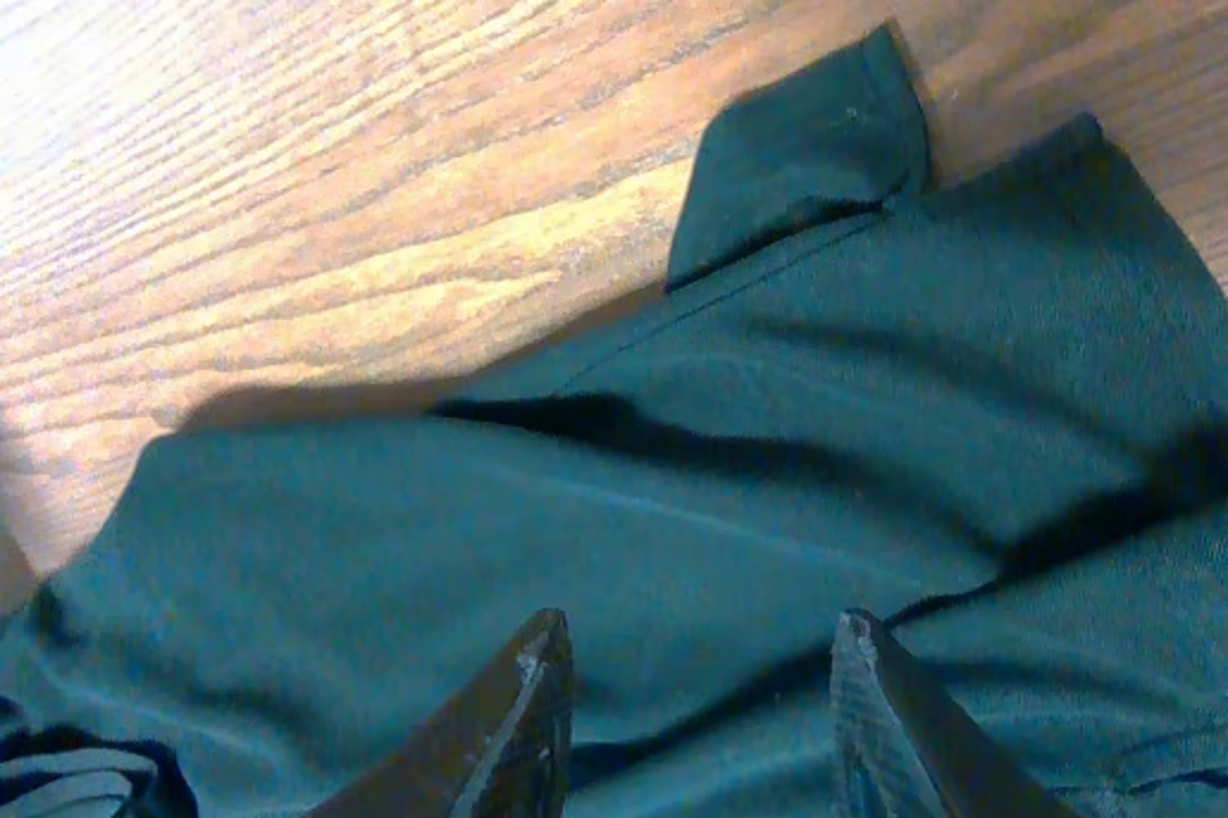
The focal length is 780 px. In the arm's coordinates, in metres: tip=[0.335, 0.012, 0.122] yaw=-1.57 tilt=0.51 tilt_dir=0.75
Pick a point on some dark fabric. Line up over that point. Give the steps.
Dark fabric: pixel (935, 423)
Spot straight below the gripper: (870, 487)
Error right in the picture ~ 0.017 m
Error up in the picture ~ 0.019 m
Picture right, in the arm's axes = (cos(yaw), sin(yaw)) = (cos(-1.57), sin(-1.57)) = (0.001, -1.000)
Picture up, in the arm's axes = (-sin(yaw), cos(yaw)) = (1.000, 0.001)
Move = error right * picture right + error up * picture up = 0.017 * (0.001, -1.000) + 0.019 * (1.000, 0.001) = (0.019, -0.017) m
Goal = tip + move = (0.335, 0.012) + (0.019, -0.017) = (0.354, -0.005) m
Distance to move = sqrt(0.019**2 + (-0.017)**2) = 0.025 m
Lined up before moving (within 0.02 m)? 0.025 >= 0.02, so no
